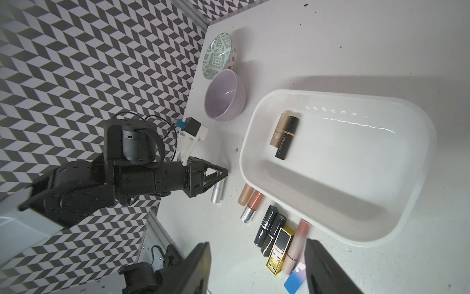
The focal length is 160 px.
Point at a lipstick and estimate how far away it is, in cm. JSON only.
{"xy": [266, 224], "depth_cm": 30.4}
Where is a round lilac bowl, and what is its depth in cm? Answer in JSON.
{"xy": [226, 94], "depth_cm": 44.4}
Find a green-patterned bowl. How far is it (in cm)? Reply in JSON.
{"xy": [221, 53], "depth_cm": 47.0}
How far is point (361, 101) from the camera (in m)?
0.208
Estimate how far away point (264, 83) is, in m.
0.377
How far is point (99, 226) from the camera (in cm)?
55.9
